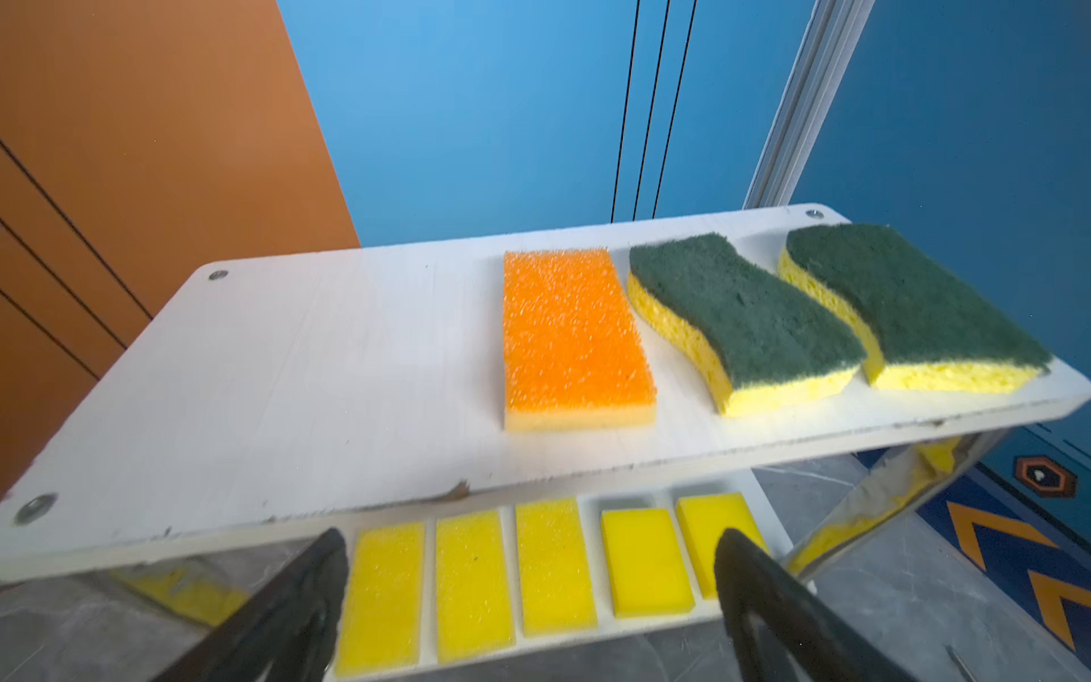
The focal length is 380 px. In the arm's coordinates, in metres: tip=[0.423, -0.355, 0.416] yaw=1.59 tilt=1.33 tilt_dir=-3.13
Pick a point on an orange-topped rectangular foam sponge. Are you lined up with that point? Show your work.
Orange-topped rectangular foam sponge: pixel (577, 375)
Going straight down, the gripper lands at: (527, 619)
Error right in the picture ≈ 0.024 m
Error up in the picture ≈ 0.081 m
Picture right, in the arm's axes = (cos(yaw), sin(yaw)) = (cos(1.59), sin(1.59)) = (-0.019, 1.000)
Picture up, in the arm's axes = (-sin(yaw), cos(yaw)) = (-1.000, -0.019)
Move = error right × picture right + error up × picture up = 0.024 × (-0.019, 1.000) + 0.081 × (-1.000, -0.019) = (-0.081, 0.022) m
Goal = tip + move = (0.423, -0.355) + (-0.081, 0.022) = (0.342, -0.333) m
Length of the move = √((-0.081)² + 0.022²) = 0.084 m
Lined up (within 0.02 m)? 0.084 ≥ 0.02, so no
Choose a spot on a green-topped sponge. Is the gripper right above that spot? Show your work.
Green-topped sponge: pixel (774, 353)
Going straight down, the gripper lands at: (527, 619)
Error right in the picture ≈ 0.114 m
Error up in the picture ≈ 0.087 m
Picture right, in the arm's axes = (cos(yaw), sin(yaw)) = (cos(1.59), sin(1.59)) = (-0.019, 1.000)
Picture up, in the arm's axes = (-sin(yaw), cos(yaw)) = (-1.000, -0.019)
Move = error right × picture right + error up × picture up = 0.114 × (-0.019, 1.000) + 0.087 × (-1.000, -0.019) = (-0.089, 0.112) m
Goal = tip + move = (0.423, -0.355) + (-0.089, 0.112) = (0.334, -0.243) m
Length of the move = √((-0.089)² + 0.112²) = 0.143 m
Lined up (within 0.02 m)? 0.143 ≥ 0.02, so no
